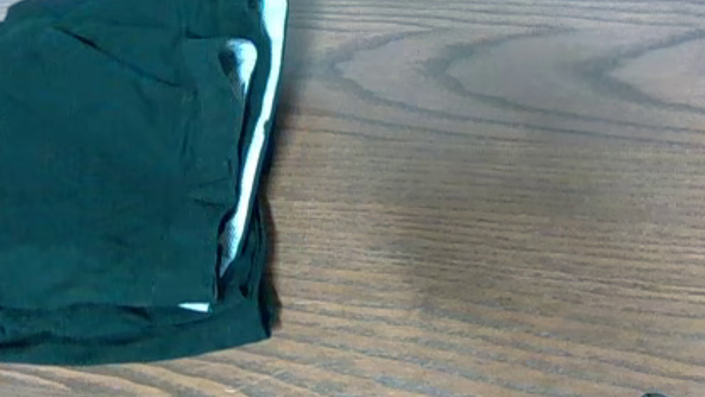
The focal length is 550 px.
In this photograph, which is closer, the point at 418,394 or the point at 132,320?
the point at 418,394

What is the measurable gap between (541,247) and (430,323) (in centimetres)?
8.6

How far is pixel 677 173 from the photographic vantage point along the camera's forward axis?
35.0cm

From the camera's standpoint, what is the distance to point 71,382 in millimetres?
361

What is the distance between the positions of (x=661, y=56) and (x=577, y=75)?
0.197 ft

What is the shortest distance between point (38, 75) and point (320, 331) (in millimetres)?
278

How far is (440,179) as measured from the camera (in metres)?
0.376

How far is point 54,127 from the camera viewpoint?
0.389 meters

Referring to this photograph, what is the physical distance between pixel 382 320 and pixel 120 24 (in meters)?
0.282

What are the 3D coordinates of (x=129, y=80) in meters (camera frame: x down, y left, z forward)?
(-0.082, 0.156, 0.392)

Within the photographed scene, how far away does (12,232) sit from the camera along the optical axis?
357 millimetres

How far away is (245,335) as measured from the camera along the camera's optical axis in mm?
346

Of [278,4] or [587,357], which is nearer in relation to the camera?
[587,357]

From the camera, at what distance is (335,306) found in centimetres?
35.2

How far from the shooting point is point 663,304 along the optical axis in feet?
1.043

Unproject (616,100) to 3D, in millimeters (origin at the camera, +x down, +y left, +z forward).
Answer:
(-68, -183, 378)

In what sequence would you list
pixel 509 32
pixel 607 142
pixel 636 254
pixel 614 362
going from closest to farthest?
1. pixel 614 362
2. pixel 636 254
3. pixel 607 142
4. pixel 509 32

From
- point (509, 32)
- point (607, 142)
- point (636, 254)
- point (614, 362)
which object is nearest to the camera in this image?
point (614, 362)

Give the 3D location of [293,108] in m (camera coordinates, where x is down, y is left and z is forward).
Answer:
(-0.067, 0.044, 0.421)

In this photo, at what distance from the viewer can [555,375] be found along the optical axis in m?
0.312

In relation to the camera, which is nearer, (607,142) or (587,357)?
(587,357)

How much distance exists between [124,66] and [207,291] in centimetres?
17.8

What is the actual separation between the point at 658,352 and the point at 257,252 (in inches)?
9.88
